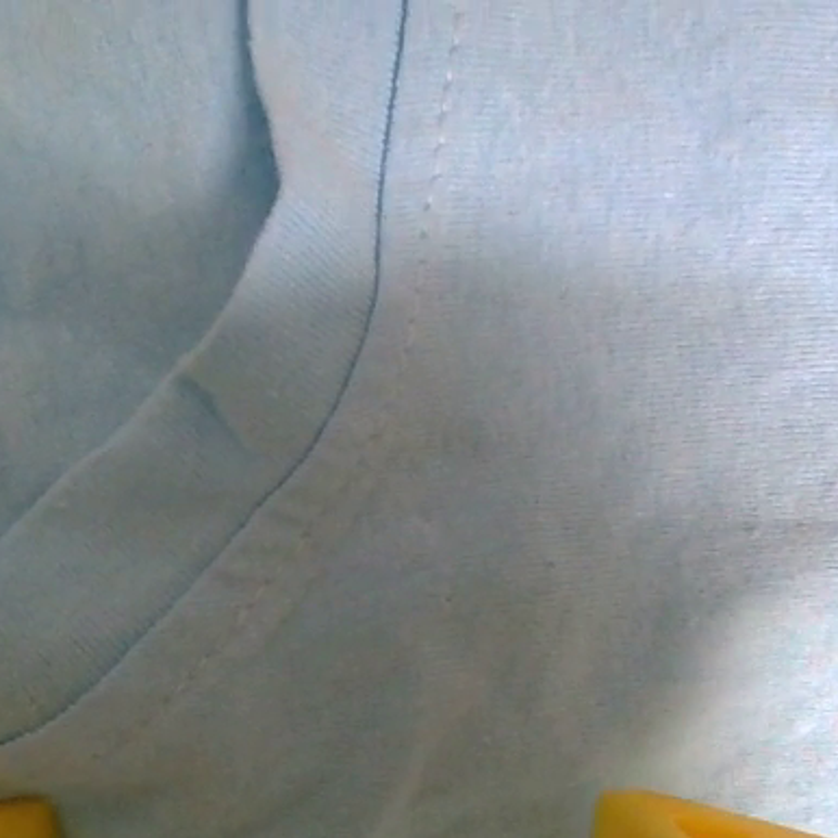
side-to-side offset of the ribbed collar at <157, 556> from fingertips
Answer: 1.8 centimetres left
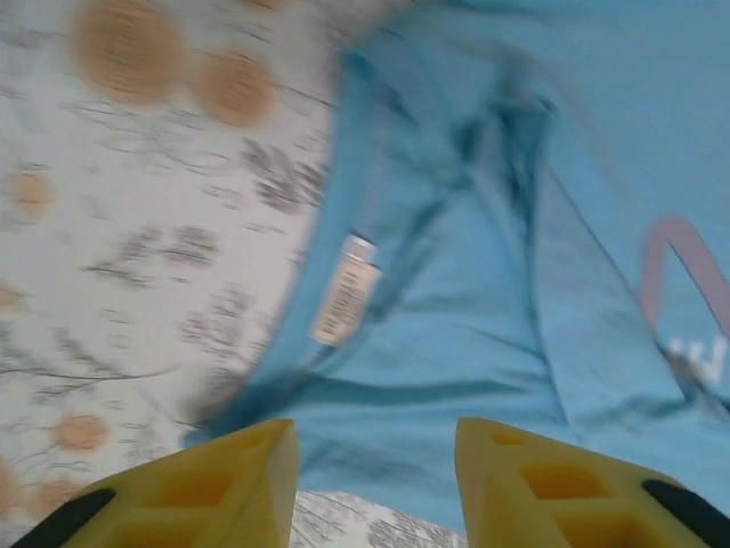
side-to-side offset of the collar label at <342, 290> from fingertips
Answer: 1.4 centimetres left
